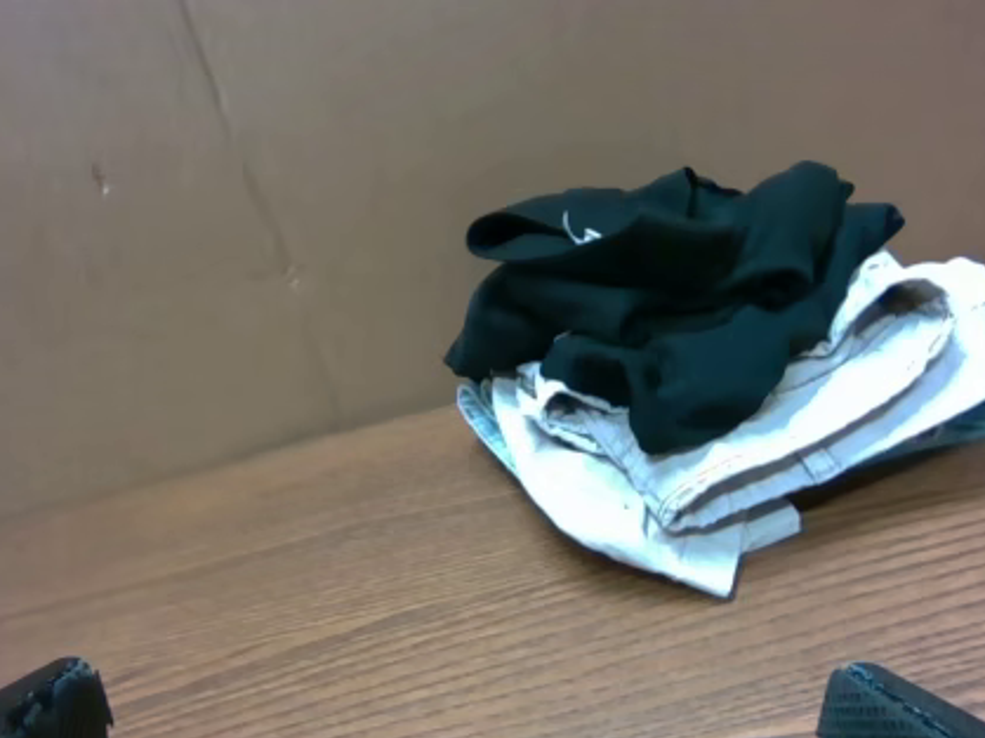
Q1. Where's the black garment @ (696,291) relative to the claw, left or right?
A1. right

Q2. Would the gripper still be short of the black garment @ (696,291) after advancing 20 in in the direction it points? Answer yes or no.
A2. no

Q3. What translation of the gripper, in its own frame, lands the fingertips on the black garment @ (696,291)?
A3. right 4.6 in, down 1.2 in, forward 12.2 in

